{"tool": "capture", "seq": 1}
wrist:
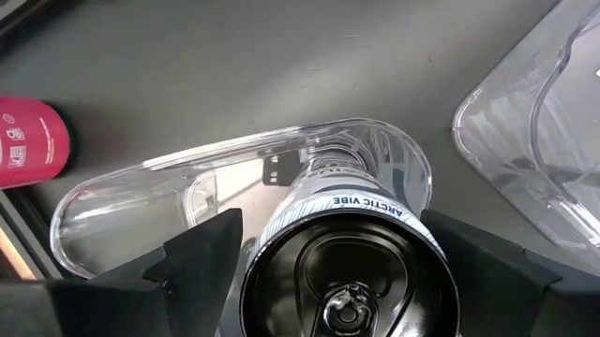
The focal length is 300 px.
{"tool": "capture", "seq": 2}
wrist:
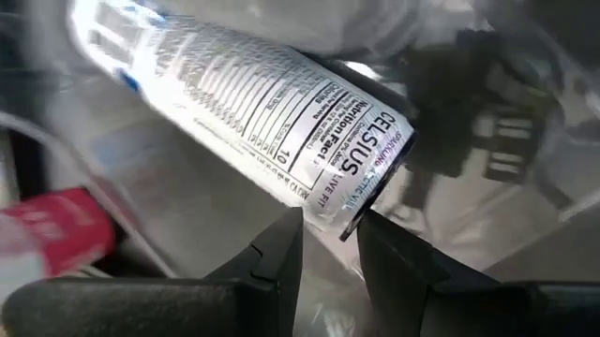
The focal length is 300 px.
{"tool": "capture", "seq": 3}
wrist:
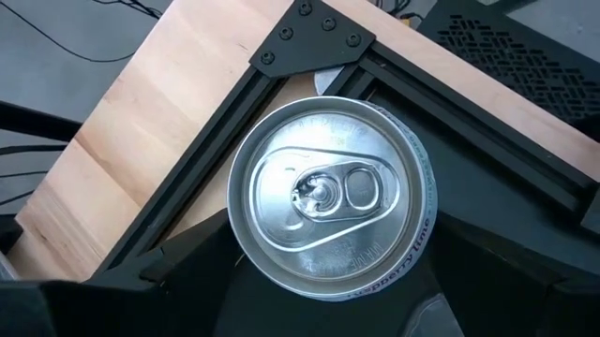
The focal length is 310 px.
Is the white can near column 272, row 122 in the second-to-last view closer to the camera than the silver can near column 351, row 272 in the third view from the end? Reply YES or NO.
NO
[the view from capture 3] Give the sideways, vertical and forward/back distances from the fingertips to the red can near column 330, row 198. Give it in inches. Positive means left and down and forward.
0.1, -0.6, -0.5
